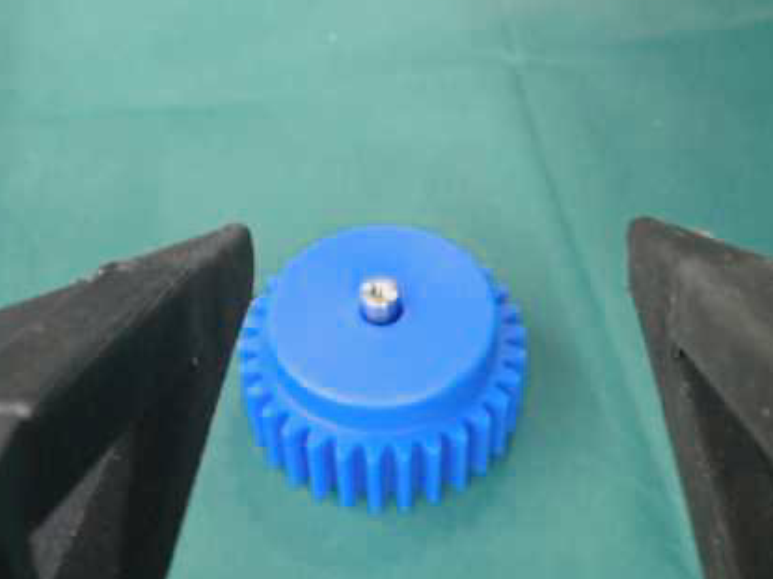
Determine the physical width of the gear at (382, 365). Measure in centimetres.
8.8cm.
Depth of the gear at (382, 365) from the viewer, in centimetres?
36.2cm.
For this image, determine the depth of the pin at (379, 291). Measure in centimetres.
37.6cm.
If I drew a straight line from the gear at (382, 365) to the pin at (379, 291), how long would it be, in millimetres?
26mm.
